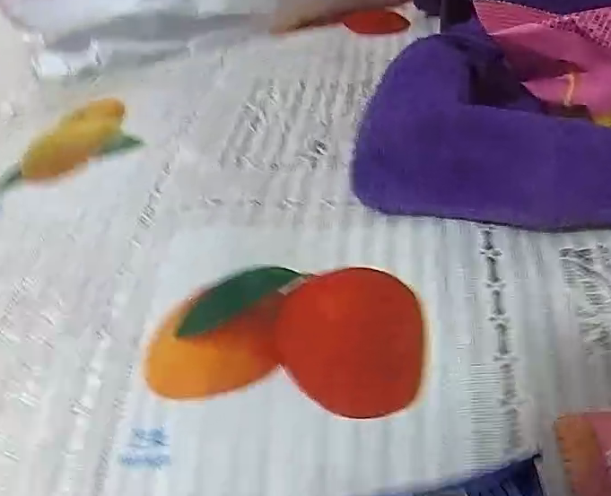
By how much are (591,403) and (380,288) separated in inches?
2.73

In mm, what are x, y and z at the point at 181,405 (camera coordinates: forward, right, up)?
(145, -35, -41)

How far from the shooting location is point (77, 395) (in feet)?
0.51

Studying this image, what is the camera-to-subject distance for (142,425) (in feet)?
0.47

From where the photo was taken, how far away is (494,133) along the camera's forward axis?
0.527 ft

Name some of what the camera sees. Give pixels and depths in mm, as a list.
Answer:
- fruit-print tablecloth (282, 346): 153 mm
- purple cloth (533, 176): 162 mm

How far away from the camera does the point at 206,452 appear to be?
0.13 m

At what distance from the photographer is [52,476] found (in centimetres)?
13.7

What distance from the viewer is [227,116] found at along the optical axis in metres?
0.25

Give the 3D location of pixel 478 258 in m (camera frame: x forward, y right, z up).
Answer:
(0.167, 0.053, -0.002)

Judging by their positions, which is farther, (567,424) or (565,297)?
(565,297)

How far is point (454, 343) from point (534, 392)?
0.03 metres

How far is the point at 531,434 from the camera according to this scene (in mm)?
123

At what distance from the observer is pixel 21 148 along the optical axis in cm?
27.8

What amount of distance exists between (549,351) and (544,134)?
67 millimetres

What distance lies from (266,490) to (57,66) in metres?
0.32

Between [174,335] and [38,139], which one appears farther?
[38,139]

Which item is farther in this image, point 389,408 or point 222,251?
point 222,251
